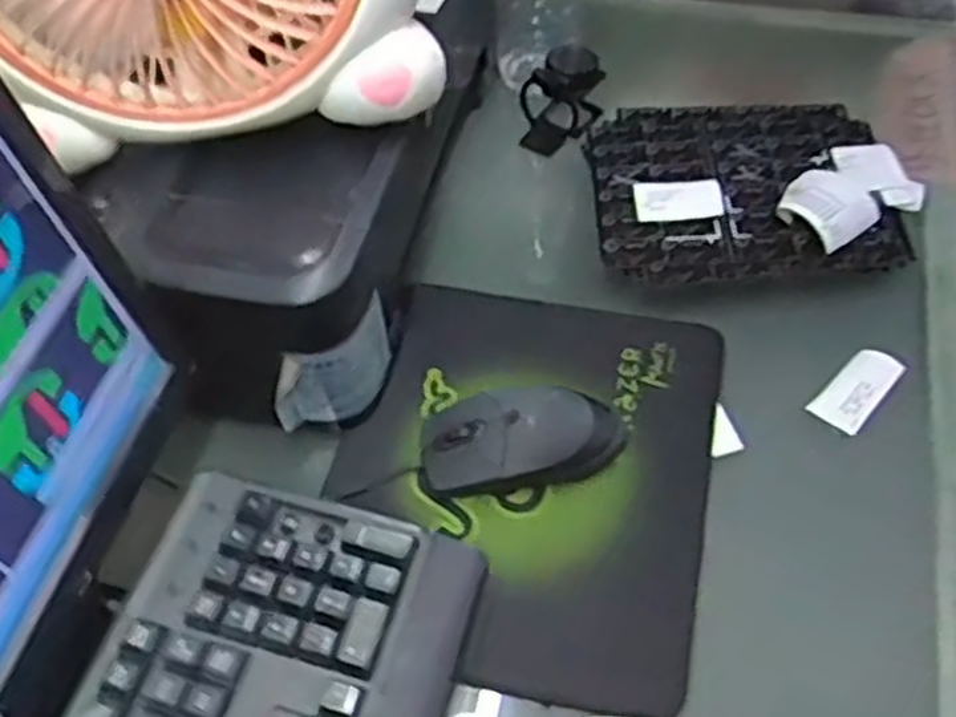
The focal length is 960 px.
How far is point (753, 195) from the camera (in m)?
0.674
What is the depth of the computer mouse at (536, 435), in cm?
53.3
